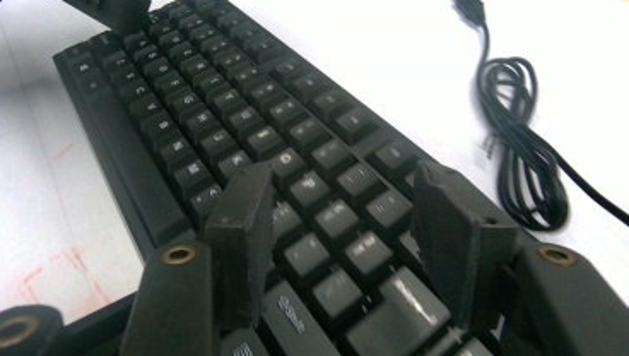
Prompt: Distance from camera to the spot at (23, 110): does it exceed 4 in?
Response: yes

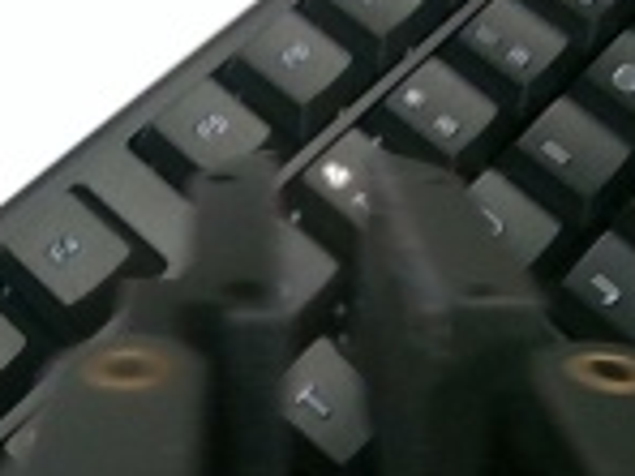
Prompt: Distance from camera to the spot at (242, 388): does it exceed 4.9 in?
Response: no

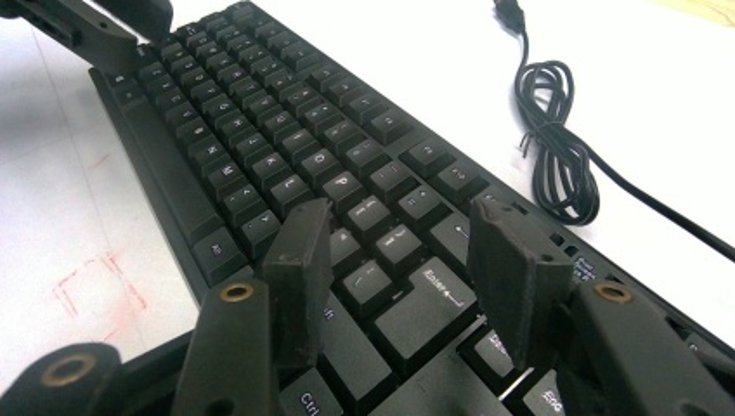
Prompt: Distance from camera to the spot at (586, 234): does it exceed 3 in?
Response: yes

